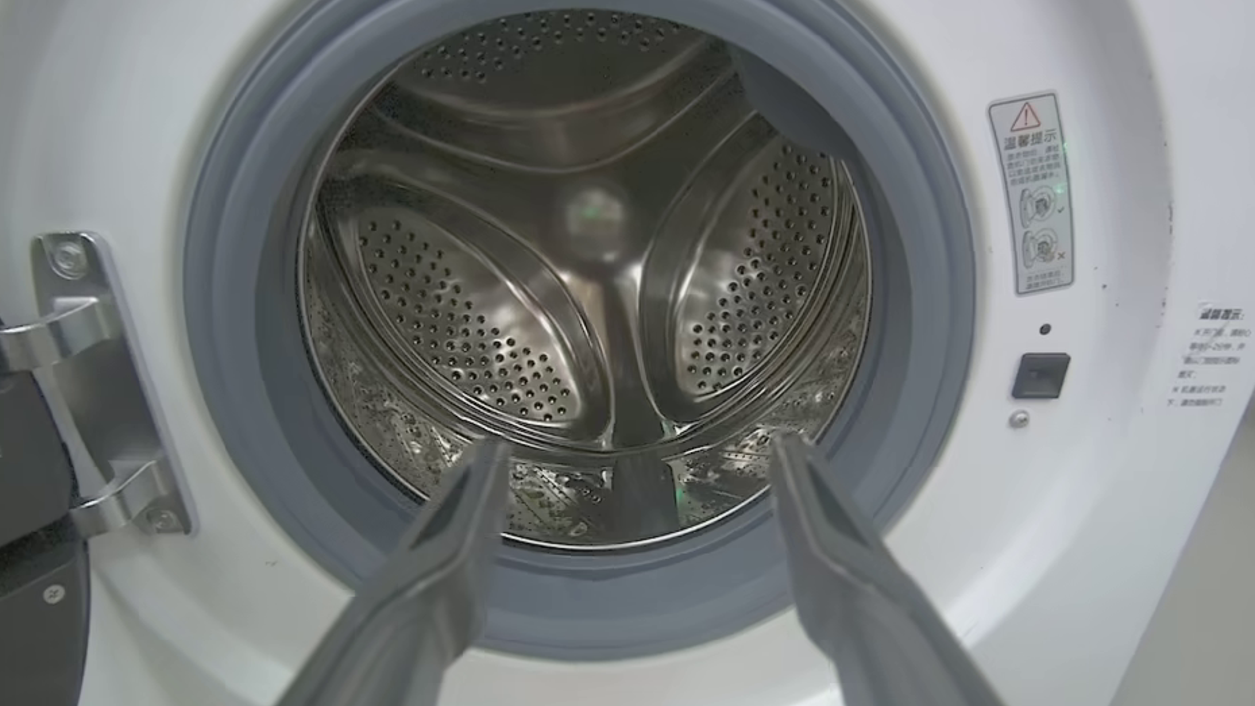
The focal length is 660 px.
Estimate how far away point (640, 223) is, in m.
0.648
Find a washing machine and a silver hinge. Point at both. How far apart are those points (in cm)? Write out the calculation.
Washing machine: pixel (618, 207), depth ≈ 63.9 cm
Silver hinge: pixel (72, 344), depth ≈ 25.5 cm
Offset across the image ≈ 26.2 cm
Depth offset = 63.9 - 25.5 = 38.4 cm
Straight-line distance = √(offset across the image² + depth offset²) = √(26.2² + 38.4²) = 46.5 cm
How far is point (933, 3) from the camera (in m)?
0.235
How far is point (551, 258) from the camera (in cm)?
65.7
